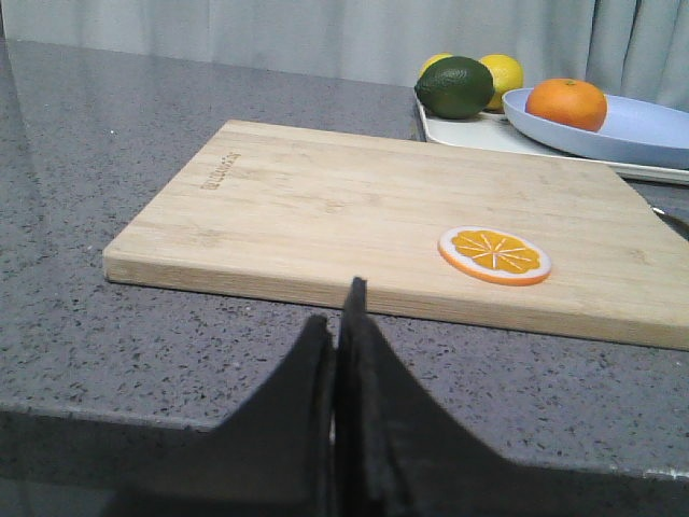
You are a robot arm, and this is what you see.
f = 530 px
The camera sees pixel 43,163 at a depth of 379 millimetres.
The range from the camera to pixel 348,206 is 328 millimetres.
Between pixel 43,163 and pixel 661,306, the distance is 397 millimetres.
